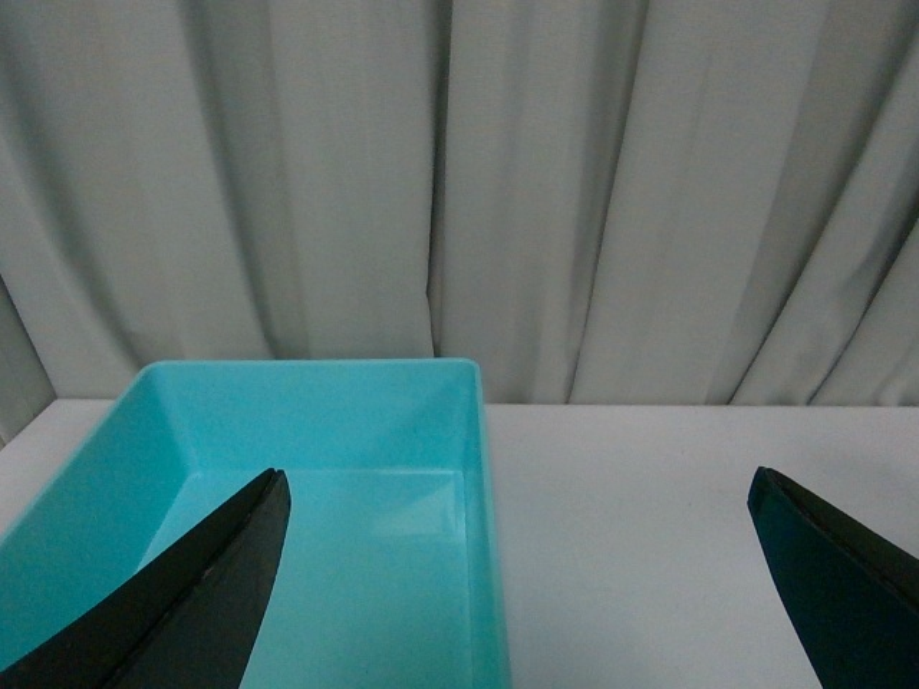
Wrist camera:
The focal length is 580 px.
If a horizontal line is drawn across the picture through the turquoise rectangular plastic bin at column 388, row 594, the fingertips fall above it.
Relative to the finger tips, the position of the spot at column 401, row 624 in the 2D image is lower.
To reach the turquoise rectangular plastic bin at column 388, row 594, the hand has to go left.
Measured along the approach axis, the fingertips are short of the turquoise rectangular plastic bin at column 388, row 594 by 160 mm.
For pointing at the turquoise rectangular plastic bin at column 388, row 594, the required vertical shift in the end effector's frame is down.
